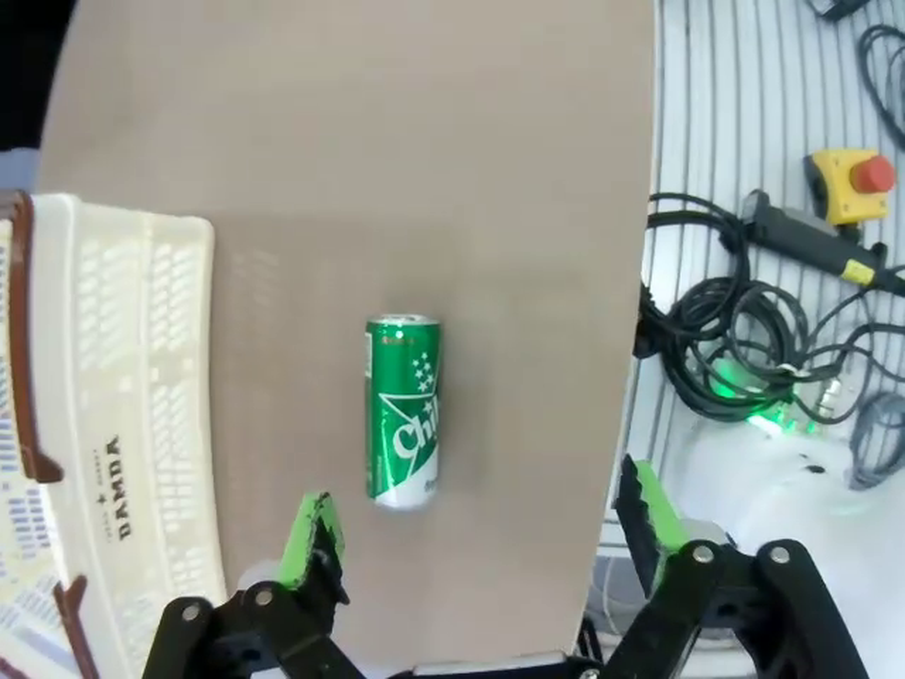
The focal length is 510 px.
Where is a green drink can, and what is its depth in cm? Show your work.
Location: (400, 343)
Endpoints: (399, 508), (404, 314)
Apparent span = √((404 - 399)² + (508 - 314)²) = 194 px
Actual span ≈ 13.4 cm
Distance = focal length · actual span / apparent span = 510 · 13.4 / 194 = 35.2 cm
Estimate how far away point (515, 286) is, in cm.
36.6
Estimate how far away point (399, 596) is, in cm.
41.3
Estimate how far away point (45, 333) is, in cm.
20.8
